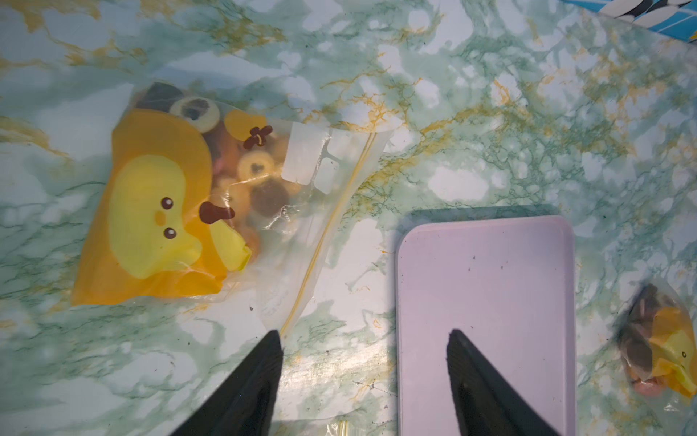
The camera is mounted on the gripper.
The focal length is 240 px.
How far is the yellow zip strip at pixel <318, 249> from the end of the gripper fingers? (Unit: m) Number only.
0.155
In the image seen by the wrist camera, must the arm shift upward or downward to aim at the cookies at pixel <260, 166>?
up
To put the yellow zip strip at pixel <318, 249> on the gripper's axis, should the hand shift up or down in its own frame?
down
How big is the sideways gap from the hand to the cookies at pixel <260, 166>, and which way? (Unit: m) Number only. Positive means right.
-0.079
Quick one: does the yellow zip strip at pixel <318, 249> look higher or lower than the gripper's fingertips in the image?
higher
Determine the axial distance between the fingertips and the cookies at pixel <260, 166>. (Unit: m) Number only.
0.125
